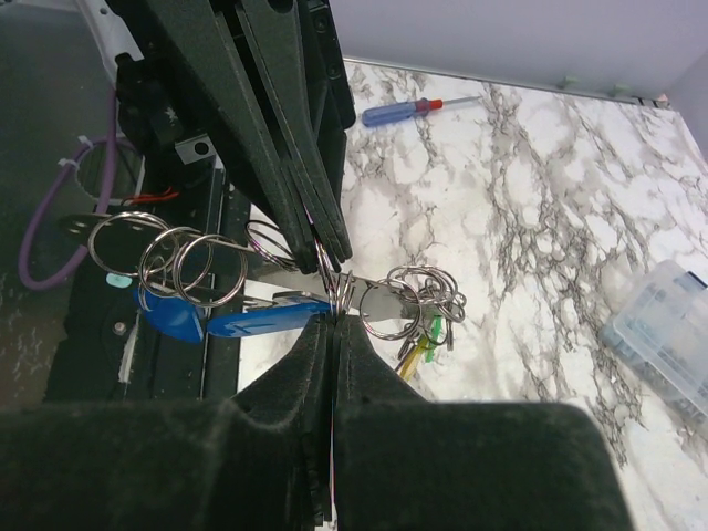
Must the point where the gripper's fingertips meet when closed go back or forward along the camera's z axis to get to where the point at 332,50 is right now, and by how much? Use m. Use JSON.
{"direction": "forward", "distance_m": 0.020}

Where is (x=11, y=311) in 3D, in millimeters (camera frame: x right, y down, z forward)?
(-307, 38, 380)

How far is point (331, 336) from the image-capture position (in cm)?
12.0

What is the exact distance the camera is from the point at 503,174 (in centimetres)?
58.3

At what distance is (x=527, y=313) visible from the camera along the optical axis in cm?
48.8

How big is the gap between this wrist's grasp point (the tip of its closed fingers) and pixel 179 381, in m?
0.29

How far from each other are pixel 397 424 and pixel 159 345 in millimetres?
411

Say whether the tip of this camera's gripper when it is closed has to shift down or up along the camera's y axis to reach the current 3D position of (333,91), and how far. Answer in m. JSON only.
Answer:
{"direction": "up", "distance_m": 0.092}

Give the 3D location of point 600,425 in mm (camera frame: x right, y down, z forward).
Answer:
(250, 162, 442)

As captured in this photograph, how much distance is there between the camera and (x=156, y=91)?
1.154 feet

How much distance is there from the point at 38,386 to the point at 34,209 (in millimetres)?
181

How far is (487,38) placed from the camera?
2.198 ft

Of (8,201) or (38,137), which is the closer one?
(8,201)

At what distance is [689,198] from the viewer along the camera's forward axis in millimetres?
638

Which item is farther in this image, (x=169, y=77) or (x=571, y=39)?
(x=571, y=39)

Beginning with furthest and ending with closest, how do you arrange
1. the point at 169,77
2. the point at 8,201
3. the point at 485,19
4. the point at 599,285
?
the point at 485,19
the point at 599,285
the point at 8,201
the point at 169,77

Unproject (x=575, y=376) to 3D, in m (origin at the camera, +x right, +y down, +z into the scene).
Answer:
(0.235, 0.116, 0.463)

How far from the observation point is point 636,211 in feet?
1.98

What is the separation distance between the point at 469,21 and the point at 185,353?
1.988 feet

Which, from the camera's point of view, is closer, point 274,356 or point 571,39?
point 274,356

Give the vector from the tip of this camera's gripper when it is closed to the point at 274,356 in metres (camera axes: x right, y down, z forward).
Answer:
(-0.072, 0.064, 0.262)

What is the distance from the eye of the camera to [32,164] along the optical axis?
1.475 feet

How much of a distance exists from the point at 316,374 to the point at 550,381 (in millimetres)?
432

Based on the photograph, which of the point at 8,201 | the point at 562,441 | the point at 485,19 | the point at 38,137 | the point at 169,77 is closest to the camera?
the point at 562,441

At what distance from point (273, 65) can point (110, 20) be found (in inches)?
11.85

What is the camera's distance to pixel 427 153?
57.3cm

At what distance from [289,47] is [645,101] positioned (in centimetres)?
87.2
